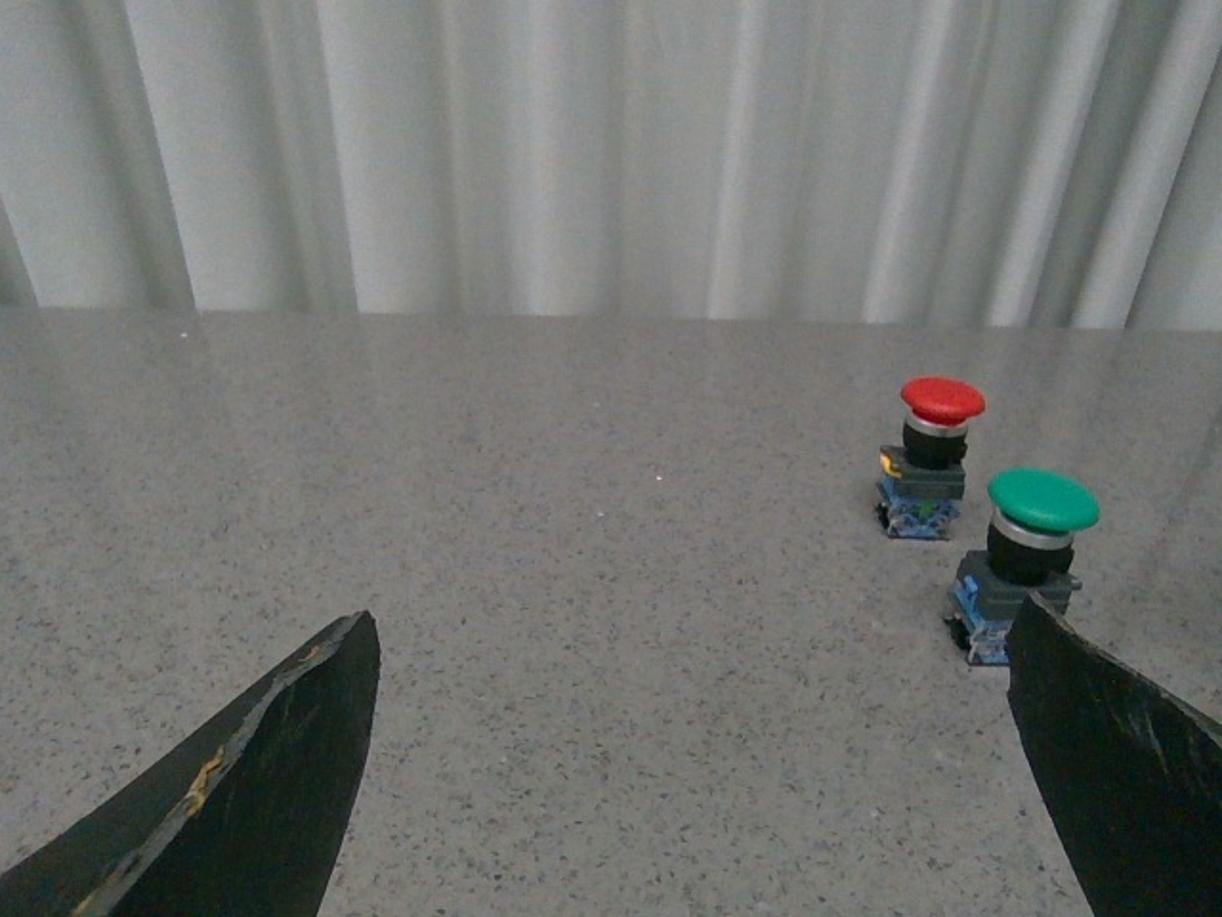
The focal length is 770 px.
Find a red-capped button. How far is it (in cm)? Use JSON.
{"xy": [948, 402], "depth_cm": 35.4}
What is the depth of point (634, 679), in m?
0.302
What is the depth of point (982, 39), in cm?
60.0
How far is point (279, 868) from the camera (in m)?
0.076
